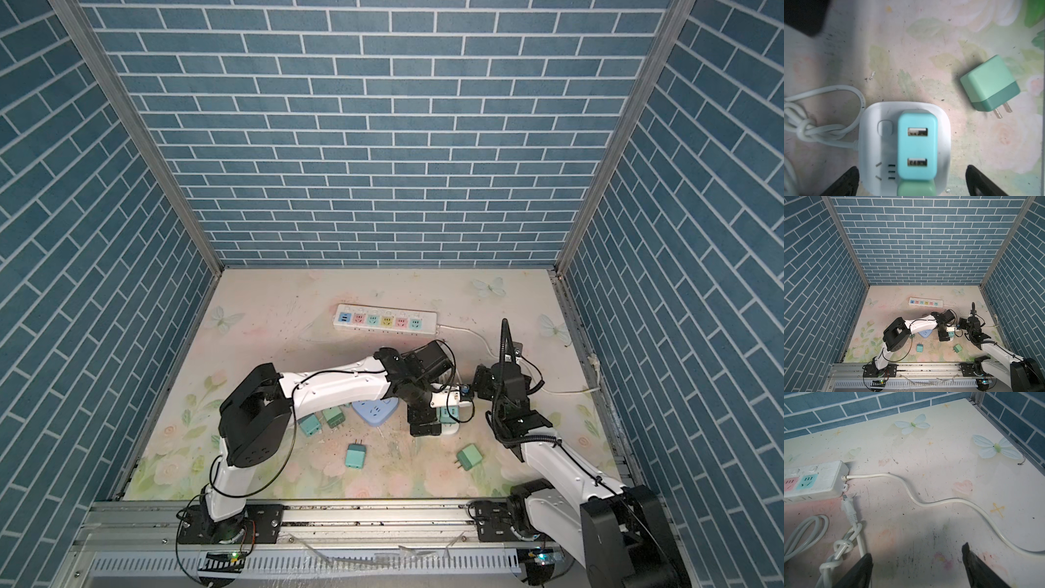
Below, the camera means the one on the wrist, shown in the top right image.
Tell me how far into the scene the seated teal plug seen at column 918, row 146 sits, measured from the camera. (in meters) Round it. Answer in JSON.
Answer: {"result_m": 0.07}
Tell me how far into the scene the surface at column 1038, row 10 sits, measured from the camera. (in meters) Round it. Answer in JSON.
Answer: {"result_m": 0.15}
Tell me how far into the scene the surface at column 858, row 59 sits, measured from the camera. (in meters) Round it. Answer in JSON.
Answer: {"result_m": 0.14}
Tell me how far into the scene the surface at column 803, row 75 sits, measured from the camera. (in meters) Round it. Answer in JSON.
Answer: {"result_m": 0.14}
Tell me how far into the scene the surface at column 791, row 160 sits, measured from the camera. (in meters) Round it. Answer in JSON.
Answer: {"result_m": 0.14}
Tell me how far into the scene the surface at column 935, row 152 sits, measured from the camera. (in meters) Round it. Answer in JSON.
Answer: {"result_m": 0.07}
